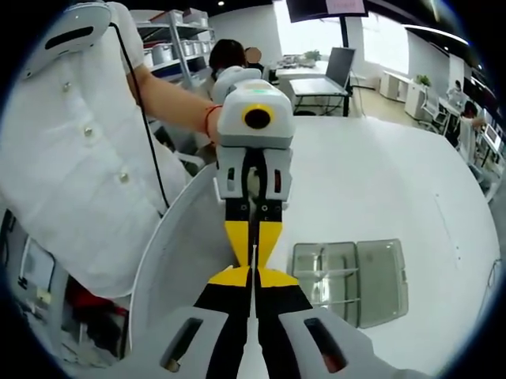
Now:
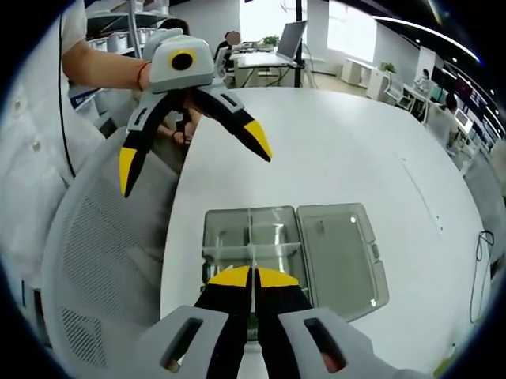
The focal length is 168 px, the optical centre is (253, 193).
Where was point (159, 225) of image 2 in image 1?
hidden
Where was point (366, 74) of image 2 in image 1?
[403, 88]
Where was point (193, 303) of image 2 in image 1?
hidden
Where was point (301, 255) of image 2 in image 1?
[357, 277]
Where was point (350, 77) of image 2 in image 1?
[388, 91]
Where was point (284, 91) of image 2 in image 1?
[335, 121]
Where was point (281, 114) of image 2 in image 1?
[338, 149]
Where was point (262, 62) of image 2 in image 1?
[315, 91]
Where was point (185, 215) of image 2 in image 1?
hidden
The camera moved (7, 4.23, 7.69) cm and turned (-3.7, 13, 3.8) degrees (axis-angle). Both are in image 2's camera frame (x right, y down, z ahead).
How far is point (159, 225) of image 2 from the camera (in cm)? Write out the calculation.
Match in image 1: hidden, so can't triangulate
Estimated depth ≈ 25.5 cm
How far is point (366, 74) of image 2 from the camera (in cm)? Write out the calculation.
Match in image 1: (403, 88)
Lens distortion: too large to triangulate
Estimated depth ≈ 271.1 cm
